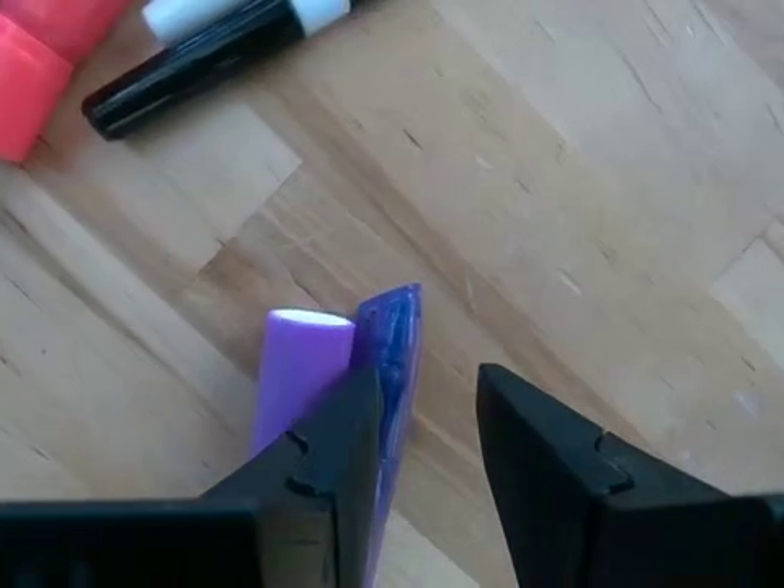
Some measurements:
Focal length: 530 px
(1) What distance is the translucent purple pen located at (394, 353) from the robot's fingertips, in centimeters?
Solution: Close to 1.1 cm.
